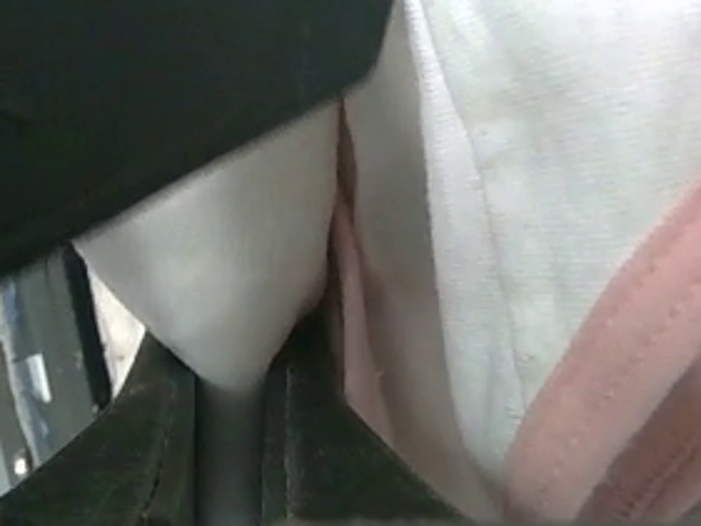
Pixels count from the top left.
[INFO] sensor-to-spot at pixel (475, 253) distance: 3.5 inches.
[INFO] the spot at pixel (532, 110) depth value: 3.2 inches.
[INFO] the spot at pixel (652, 335) depth from viewpoint: 3.2 inches.
